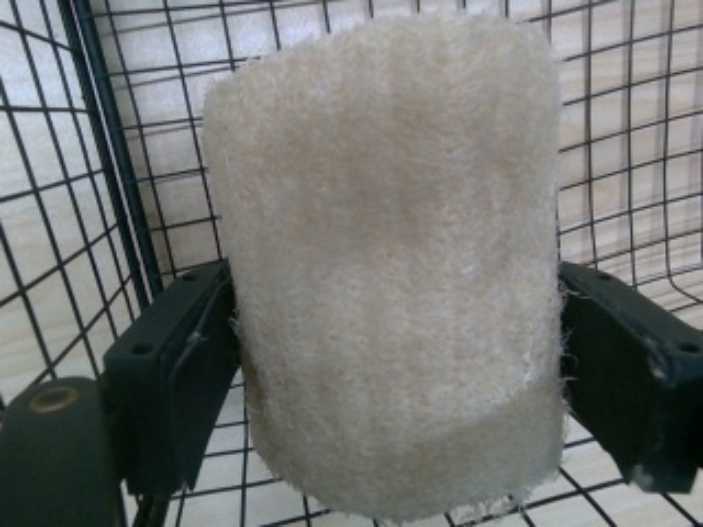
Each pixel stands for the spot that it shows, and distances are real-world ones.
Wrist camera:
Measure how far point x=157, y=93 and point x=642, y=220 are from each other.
157 millimeters

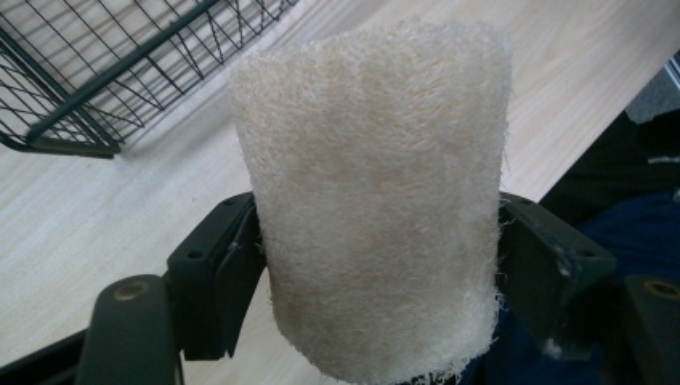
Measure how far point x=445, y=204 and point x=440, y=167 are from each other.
8 millimeters

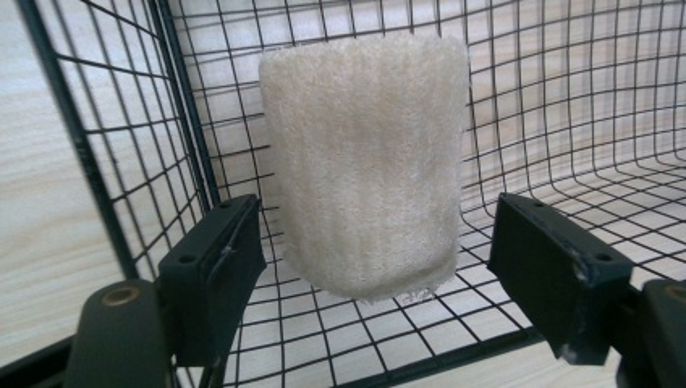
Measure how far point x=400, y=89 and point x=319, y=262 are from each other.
47 millimeters

